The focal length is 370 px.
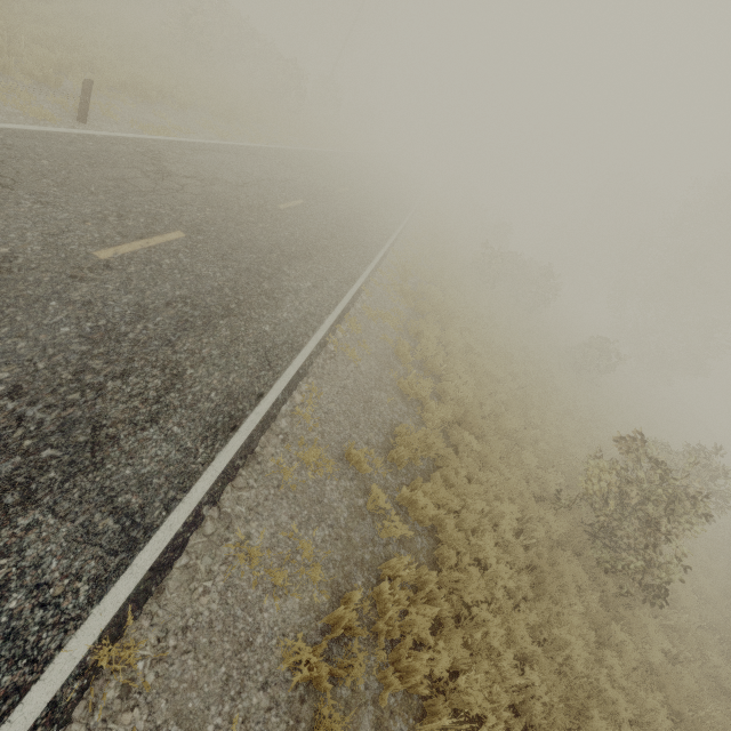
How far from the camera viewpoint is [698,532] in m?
7.73

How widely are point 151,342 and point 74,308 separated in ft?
3.35

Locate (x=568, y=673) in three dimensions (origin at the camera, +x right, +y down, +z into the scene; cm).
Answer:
(333, 506, 601)

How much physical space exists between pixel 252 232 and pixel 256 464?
6.92 meters

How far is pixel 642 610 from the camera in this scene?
7.98 metres

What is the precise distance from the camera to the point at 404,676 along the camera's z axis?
4.48m

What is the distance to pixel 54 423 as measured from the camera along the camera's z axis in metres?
4.01

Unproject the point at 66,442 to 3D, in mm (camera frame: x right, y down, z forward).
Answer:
(-3238, 836, 3963)

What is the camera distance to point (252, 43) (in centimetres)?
2744

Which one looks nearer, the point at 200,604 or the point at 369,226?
the point at 200,604

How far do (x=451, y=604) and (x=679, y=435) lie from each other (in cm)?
3105

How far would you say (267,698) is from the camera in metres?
3.67

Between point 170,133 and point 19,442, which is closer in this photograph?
point 19,442

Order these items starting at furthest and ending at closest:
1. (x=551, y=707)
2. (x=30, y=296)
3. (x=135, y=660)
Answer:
(x=551, y=707) > (x=30, y=296) > (x=135, y=660)

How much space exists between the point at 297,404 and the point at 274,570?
9.44 feet

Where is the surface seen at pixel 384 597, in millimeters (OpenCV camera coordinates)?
(256, 3157, 4965)

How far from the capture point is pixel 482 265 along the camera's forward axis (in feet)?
82.3

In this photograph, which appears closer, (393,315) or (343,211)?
(393,315)

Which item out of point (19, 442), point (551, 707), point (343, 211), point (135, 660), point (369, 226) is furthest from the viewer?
point (369, 226)

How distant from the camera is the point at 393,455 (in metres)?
7.09

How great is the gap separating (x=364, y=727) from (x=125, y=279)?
697 centimetres

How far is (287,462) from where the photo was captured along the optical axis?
5.77 meters
